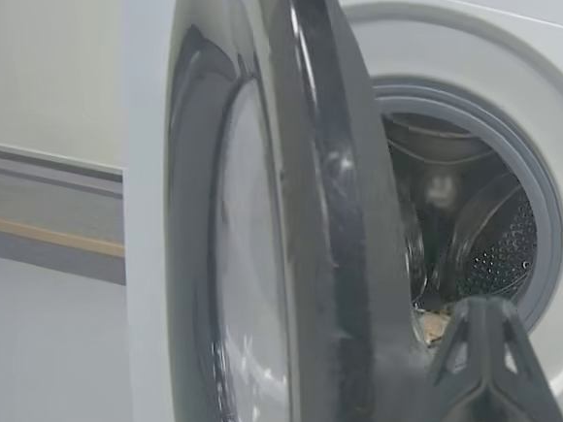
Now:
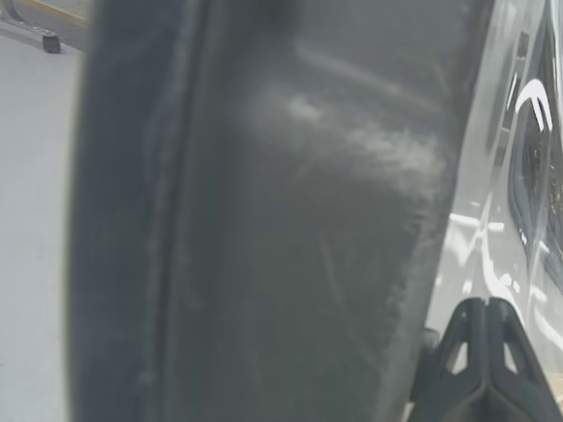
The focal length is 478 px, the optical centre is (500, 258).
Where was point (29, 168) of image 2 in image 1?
out of view
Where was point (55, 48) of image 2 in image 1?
out of view
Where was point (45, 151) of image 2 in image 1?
out of view
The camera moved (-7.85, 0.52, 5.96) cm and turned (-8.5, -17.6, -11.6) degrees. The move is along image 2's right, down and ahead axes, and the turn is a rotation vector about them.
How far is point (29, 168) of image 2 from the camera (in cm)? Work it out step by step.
In image 1: out of view, so can't triangulate
Depth by eye ≈ 99.4 cm
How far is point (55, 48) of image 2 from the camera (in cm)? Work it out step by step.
In image 1: out of view, so can't triangulate
Depth by eye ≈ 155.4 cm
